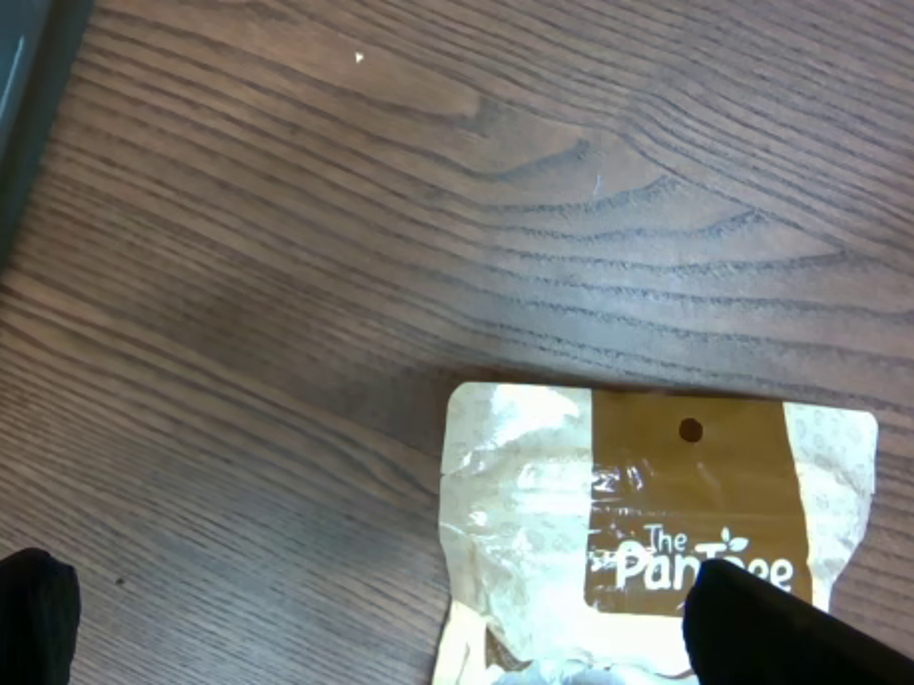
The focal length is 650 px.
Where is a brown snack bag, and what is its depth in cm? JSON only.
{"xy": [612, 486], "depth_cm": 18.8}
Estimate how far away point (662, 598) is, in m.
0.19
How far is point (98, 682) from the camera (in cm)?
26.0
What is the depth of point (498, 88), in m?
0.22
